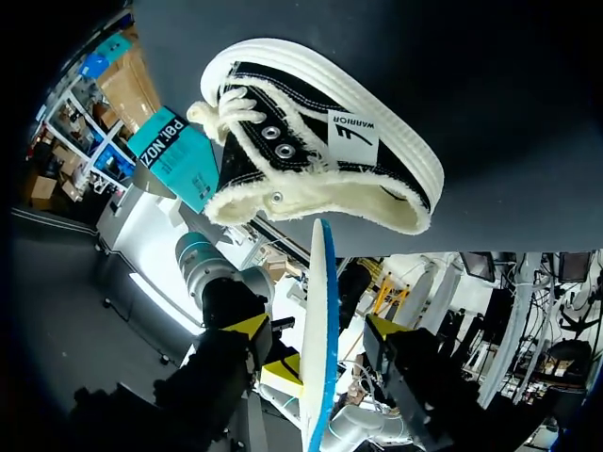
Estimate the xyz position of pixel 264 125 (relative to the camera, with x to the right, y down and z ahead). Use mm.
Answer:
(-31, -72, 107)

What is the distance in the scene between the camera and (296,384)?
0.133 metres

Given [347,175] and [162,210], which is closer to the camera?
[347,175]

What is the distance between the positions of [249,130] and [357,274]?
206.6cm

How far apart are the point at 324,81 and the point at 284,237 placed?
1.341 m

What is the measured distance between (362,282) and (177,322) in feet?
9.784

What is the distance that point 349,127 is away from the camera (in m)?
0.107

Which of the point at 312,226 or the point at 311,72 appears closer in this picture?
the point at 311,72

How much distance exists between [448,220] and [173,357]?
3875mm

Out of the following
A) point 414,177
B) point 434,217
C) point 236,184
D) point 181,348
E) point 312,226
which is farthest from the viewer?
point 181,348

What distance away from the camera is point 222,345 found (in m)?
0.066

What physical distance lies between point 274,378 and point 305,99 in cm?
21.9

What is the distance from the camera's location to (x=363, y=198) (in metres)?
0.182

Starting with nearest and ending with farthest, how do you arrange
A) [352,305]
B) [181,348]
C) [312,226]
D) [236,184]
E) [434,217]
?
[236,184] → [434,217] → [312,226] → [352,305] → [181,348]

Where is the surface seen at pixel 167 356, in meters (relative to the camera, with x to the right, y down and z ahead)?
(-2.475, 1.962, 2.210)

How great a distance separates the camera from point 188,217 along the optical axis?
266.0 cm

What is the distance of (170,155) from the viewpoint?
0.335m

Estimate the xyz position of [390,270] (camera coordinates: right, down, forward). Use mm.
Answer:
(1120, 448, 2729)

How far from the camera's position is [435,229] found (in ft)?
0.674

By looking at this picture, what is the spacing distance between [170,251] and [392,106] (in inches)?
140.25

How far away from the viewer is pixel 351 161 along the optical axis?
0.370 ft

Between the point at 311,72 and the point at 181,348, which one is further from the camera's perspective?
the point at 181,348

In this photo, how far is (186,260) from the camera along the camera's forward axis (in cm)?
29.0
